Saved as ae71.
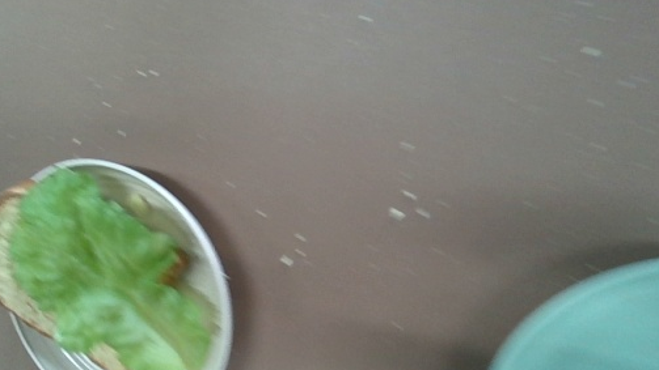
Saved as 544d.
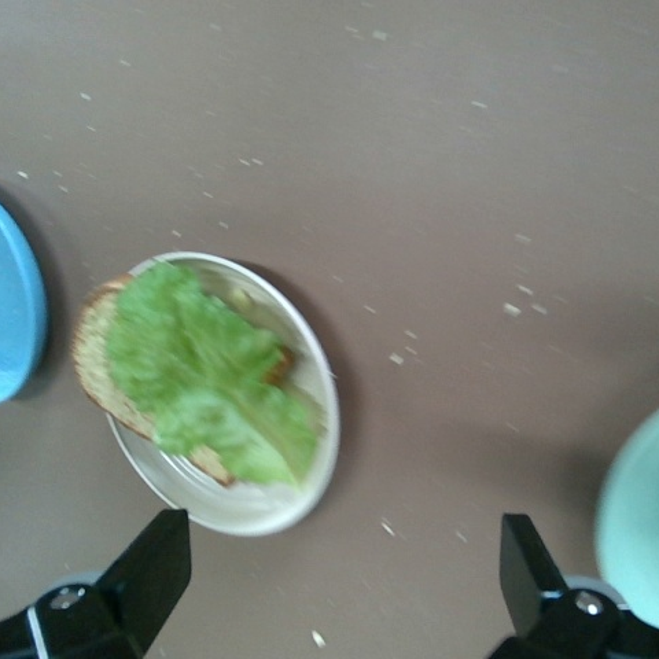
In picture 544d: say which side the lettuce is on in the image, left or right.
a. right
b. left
b.
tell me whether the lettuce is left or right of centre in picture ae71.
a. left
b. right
a.
